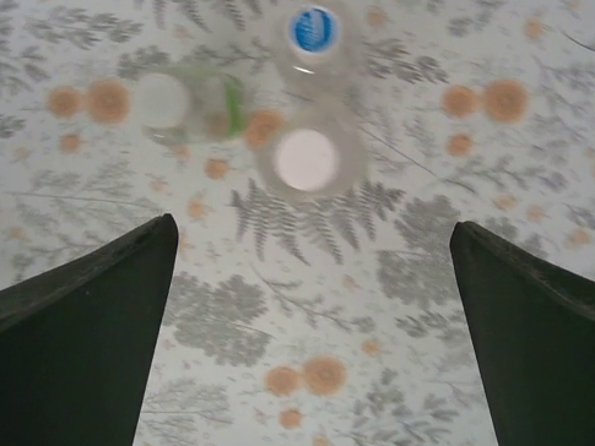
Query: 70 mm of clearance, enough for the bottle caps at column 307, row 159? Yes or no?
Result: yes
